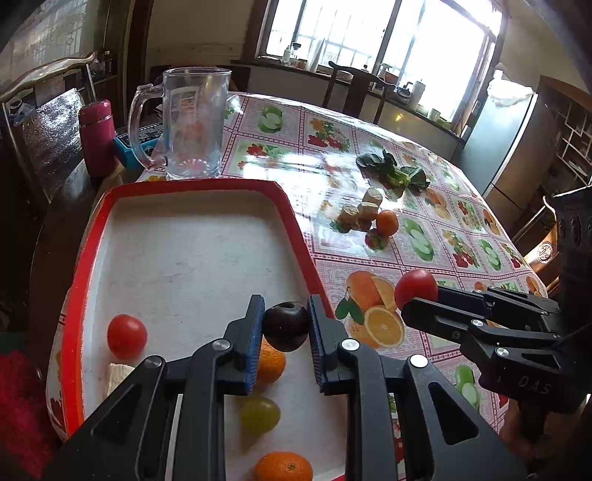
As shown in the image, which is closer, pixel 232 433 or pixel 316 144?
pixel 232 433

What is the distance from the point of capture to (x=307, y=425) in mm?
126

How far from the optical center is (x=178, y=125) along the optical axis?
0.693ft

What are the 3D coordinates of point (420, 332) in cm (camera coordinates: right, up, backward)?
(14.5, -9.6, -20.0)

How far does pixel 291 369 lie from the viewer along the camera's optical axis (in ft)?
0.51

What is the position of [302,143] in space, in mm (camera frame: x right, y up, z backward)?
(33, 186, -399)

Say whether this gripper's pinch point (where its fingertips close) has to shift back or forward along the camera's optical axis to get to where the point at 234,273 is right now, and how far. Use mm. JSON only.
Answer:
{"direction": "forward", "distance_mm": 72}

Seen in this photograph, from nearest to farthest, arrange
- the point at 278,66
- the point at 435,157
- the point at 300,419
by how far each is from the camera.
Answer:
the point at 300,419 → the point at 435,157 → the point at 278,66

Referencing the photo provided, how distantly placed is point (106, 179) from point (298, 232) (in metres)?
0.35

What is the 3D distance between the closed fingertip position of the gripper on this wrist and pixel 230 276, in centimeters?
8.5

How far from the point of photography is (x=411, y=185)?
41.1 cm

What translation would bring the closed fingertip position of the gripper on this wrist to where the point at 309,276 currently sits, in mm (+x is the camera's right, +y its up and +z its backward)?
(22, 5, -66)

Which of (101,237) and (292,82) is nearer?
(101,237)

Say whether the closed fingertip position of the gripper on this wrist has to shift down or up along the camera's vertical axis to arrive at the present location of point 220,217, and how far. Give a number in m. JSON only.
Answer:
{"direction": "up", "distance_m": 0.062}

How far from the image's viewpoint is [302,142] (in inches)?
15.76

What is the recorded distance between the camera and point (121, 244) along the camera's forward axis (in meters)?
0.19

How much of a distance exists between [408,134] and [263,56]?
4.000 feet

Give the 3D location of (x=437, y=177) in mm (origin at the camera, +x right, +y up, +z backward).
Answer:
(396, 170, -477)

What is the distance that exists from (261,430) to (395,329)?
158 mm

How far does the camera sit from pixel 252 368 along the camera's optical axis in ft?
0.24

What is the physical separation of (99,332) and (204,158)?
0.742ft

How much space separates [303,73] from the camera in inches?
48.08

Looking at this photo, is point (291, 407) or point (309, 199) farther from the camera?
point (309, 199)

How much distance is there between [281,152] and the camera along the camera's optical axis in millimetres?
374

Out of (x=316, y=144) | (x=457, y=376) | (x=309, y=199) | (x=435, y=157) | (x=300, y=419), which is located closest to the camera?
(x=300, y=419)

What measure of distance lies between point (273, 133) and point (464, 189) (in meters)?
0.54

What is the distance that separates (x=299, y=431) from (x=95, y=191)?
1.369 ft
